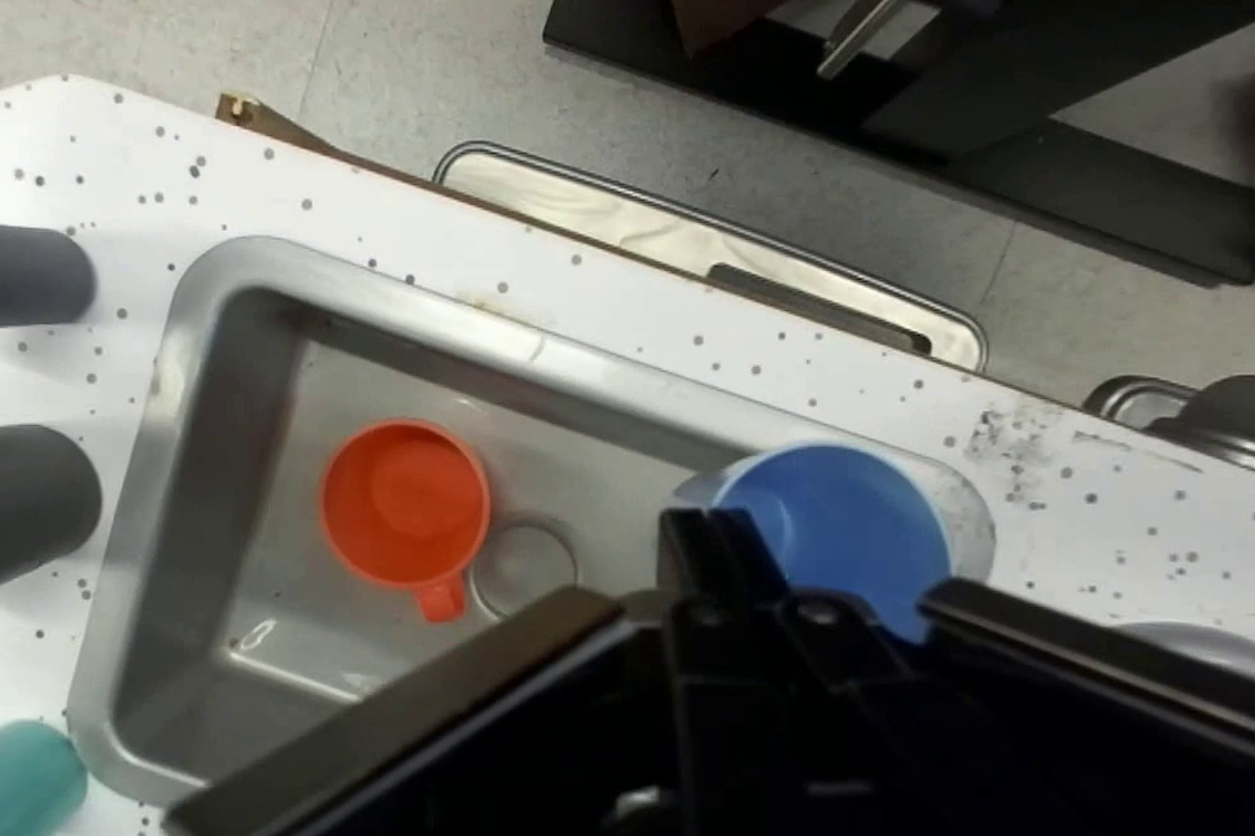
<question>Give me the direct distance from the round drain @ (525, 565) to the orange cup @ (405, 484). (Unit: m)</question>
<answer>Best guess: 0.056 metres.</answer>
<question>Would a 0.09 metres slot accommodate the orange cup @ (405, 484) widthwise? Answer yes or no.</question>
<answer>yes</answer>
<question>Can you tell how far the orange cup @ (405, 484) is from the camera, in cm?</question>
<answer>The camera is 35.8 centimetres from the orange cup @ (405, 484).</answer>
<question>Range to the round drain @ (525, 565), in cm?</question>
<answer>36.5 centimetres, roughly.</answer>
